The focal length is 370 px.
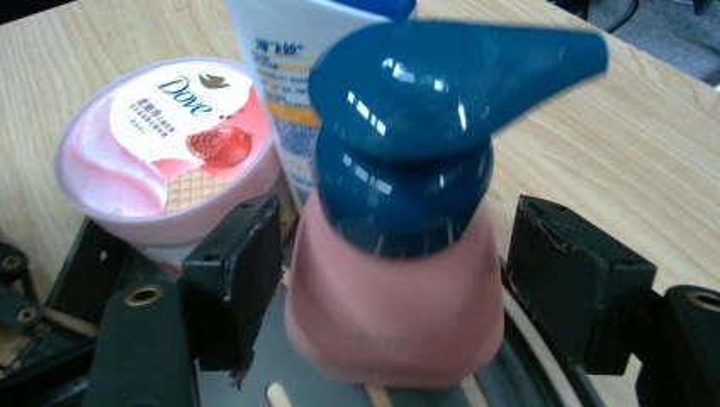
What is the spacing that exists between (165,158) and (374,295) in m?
0.106

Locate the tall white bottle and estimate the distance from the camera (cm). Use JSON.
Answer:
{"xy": [284, 51], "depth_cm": 10.1}

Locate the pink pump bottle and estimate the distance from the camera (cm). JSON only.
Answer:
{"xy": [394, 297], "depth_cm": 10.6}

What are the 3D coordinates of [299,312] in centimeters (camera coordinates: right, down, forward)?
(-1.6, 2.9, 9.8)

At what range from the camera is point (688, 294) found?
65 mm

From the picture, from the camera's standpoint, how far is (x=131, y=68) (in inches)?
11.87

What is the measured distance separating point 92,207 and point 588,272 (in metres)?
0.164

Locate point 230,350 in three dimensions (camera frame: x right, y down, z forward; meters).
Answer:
(-0.025, 0.029, 0.071)

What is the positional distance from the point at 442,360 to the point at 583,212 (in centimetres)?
14.9

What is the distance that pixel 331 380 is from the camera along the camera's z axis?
169 millimetres

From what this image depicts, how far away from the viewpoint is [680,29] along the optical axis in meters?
1.325

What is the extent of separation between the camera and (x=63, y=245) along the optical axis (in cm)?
21.5

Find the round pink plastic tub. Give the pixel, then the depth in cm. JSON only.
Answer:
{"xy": [165, 144], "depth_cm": 15.6}

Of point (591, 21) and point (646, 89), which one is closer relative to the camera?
point (646, 89)

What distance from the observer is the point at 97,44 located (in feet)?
1.056

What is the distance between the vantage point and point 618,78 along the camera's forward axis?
27.2 centimetres

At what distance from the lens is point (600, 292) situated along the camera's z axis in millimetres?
69

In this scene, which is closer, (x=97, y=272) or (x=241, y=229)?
(x=241, y=229)

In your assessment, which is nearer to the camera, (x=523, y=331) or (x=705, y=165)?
(x=523, y=331)

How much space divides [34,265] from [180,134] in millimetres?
135
